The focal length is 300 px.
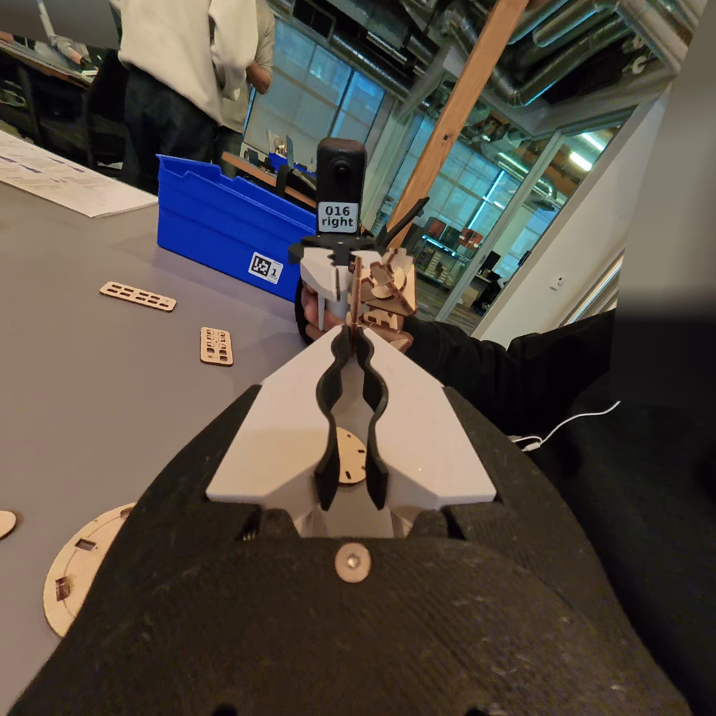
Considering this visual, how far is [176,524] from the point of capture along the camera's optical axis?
5.9cm

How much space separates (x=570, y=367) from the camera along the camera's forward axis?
35.1 centimetres

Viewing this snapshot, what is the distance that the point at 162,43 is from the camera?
3.542 feet

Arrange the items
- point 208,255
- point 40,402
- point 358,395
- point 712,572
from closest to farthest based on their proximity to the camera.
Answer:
point 40,402 → point 712,572 → point 358,395 → point 208,255

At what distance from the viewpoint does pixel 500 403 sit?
0.407 metres

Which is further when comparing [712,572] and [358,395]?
[358,395]

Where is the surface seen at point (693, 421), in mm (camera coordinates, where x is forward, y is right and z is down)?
(234, 261, 49)

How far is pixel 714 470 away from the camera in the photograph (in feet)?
0.691

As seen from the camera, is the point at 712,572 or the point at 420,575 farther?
the point at 712,572

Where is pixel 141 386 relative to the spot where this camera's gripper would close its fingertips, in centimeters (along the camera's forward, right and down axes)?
(4.6, -14.3, 3.3)

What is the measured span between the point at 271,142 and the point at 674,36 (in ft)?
8.511

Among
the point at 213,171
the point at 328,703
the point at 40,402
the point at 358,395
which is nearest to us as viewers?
the point at 328,703

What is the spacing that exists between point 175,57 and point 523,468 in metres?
1.682

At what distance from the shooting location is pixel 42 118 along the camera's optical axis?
4.892ft

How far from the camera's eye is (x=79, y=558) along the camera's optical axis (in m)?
0.116

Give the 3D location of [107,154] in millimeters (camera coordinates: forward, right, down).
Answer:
(1673, -1397, -1131)

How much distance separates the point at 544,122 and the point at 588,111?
2.535ft

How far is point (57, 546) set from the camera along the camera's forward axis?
0.119m

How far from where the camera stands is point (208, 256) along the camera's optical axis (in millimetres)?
395

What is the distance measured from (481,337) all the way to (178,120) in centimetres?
287.5

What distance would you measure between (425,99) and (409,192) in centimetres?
276.5

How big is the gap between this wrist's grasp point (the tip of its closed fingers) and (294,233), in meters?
0.280

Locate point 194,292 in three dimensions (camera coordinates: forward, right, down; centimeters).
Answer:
(33.2, -18.1, -7.2)

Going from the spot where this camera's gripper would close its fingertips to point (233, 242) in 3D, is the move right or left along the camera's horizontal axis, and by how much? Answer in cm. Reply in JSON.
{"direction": "left", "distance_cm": 16.0}

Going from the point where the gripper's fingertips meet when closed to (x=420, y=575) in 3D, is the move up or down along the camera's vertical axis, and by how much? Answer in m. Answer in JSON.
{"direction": "down", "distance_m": 0.050}

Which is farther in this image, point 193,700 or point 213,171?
point 213,171

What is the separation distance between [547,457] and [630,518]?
83 mm
